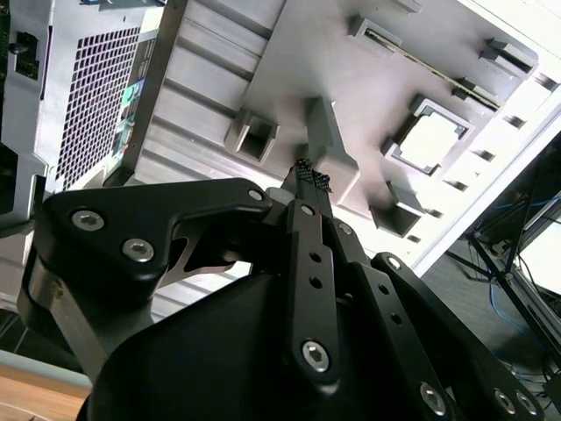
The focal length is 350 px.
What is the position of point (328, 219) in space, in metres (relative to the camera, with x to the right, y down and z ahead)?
(0.018, 0.004, 0.126)

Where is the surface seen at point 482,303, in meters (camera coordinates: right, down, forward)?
(0.952, 0.441, 1.611)

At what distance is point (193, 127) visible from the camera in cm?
34.8

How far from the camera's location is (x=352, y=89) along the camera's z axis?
1.041 ft

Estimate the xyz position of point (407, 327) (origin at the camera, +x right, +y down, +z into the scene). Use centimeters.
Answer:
(3.0, 2.8, 8.2)

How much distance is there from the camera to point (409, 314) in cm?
10.4

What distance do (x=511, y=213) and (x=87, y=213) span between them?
4.833 feet

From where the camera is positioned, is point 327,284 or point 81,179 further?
point 81,179

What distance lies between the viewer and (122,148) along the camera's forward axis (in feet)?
1.090

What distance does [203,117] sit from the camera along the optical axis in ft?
1.122

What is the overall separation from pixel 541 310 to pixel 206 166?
125.3 cm

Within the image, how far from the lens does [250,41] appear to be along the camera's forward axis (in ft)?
0.999

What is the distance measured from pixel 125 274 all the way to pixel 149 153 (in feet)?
1.065

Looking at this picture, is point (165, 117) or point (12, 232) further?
point (165, 117)

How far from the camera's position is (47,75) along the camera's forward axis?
163 mm

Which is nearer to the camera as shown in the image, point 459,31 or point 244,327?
point 244,327

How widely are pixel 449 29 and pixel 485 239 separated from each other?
1347mm

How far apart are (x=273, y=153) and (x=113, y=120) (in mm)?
149

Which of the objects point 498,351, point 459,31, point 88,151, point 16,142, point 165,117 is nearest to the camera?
point 16,142

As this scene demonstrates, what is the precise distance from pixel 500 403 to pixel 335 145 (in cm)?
17.2

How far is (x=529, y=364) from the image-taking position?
1836 mm

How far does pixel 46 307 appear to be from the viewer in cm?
8.1

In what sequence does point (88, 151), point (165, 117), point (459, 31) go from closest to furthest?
point (88, 151) → point (459, 31) → point (165, 117)
